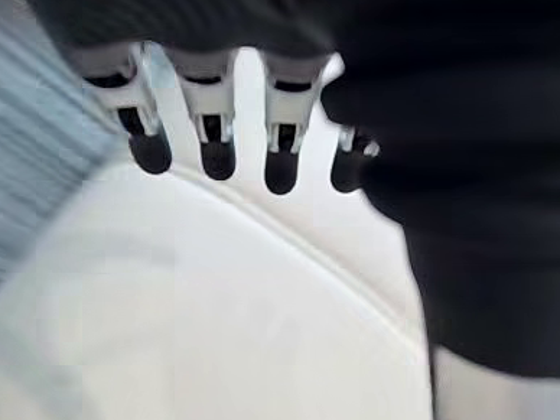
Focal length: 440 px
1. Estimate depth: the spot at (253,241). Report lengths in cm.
23.2
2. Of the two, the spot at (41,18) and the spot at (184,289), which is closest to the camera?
spot at (41,18)
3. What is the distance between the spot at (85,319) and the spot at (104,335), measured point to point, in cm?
1.1
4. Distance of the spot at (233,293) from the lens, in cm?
21.7
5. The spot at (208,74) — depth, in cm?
12.0
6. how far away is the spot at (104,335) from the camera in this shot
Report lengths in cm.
18.4
